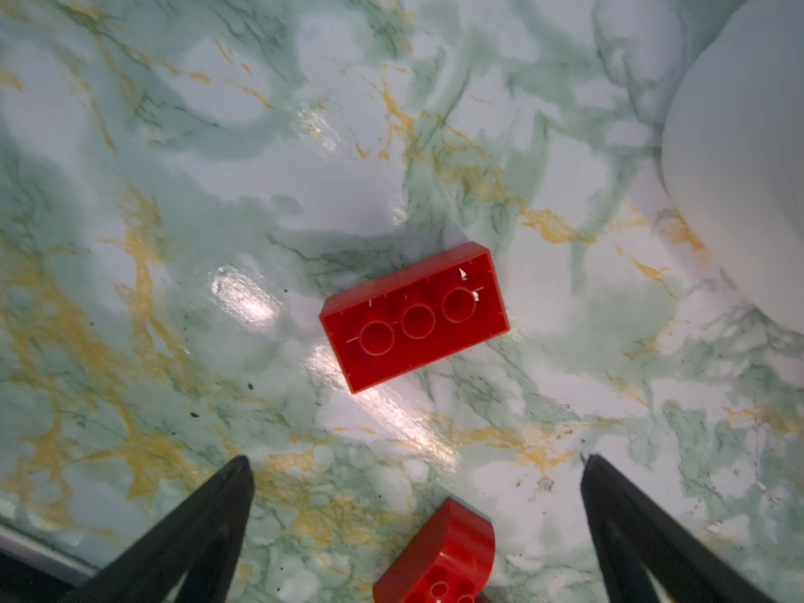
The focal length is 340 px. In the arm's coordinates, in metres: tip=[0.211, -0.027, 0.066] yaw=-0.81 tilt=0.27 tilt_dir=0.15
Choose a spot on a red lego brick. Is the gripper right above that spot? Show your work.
Red lego brick: pixel (422, 312)
Where the gripper would land: (390, 366)
Error right in the image ≈ 0.011 m
Error up in the image ≈ 0.030 m
Image right, in the arm's axes = (cos(yaw), sin(yaw)) = (cos(-0.81), sin(-0.81)) = (0.689, -0.724)
Image up, in the arm's axes = (-sin(yaw), cos(yaw)) = (0.724, 0.689)
Move = error right × image right + error up × image up = 0.011 × (0.689, -0.724) + 0.030 × (0.724, 0.689) = (0.029, 0.013) m
Target = tip + move = (0.211, -0.027) + (0.029, 0.013) = (0.240, -0.014) m
Distance to move = √(0.029² + 0.013²) = 0.032 m
Lined up (within 0.02 m)? 0.032 ≥ 0.02, so no
